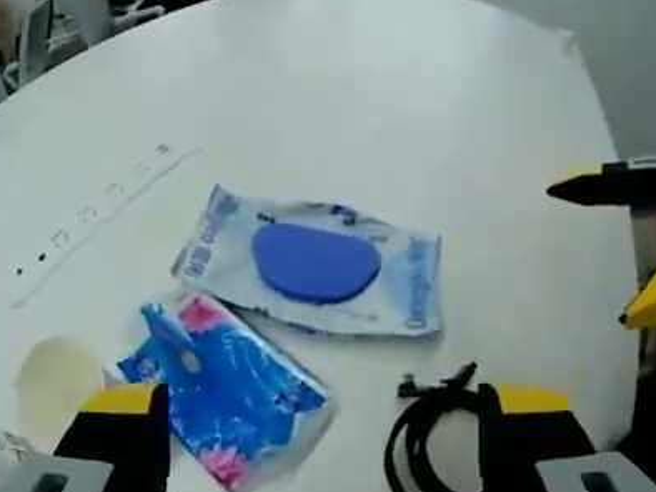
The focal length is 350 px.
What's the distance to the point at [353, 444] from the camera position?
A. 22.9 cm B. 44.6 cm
A
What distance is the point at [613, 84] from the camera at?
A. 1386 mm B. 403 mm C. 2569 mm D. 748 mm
A
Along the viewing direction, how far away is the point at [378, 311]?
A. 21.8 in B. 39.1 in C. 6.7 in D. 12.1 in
D
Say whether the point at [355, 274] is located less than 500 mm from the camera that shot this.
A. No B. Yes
B
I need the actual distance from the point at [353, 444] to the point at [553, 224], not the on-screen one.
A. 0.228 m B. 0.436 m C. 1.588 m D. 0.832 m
B
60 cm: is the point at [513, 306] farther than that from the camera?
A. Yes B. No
B
